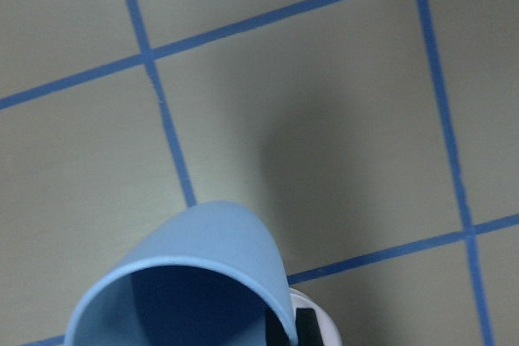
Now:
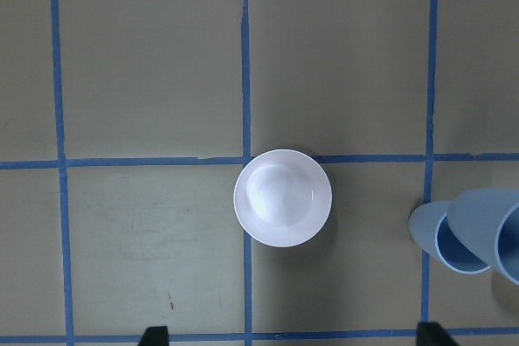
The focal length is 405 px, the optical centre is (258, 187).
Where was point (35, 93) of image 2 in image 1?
out of view
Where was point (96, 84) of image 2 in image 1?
[4, 252]
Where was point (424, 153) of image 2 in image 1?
[460, 228]
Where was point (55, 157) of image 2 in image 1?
out of view
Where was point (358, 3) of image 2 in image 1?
[310, 49]
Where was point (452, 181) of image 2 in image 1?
[510, 255]
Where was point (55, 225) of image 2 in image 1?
out of view
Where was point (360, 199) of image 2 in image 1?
[386, 311]
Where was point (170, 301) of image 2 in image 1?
out of view
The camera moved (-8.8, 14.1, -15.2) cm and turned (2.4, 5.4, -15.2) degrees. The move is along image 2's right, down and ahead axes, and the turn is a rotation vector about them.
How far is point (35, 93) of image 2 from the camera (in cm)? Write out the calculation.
Same point in image 1: out of view, so can't triangulate
Estimated depth ≈ 52.4 cm
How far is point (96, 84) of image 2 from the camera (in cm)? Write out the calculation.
Same point in image 1: (4, 252)
Lens distortion: small
Corrected for the turn = (4, 252) rotated by (-2.4, -5.4, 15.2) degrees = (-65, 195)
Disparity in x = -65 - 96 = -161 px
Pixels from centre = -65 - 258 = -323 px
Depth = (focal length · move right - pixels from centre · move ahead) / disparity = (405 · (-8.8) - (-323) · (-15.2)) / (-161) = (-3564 - 4909.6) / (-161) = -8473.6 / (-161) = 52.6 cm
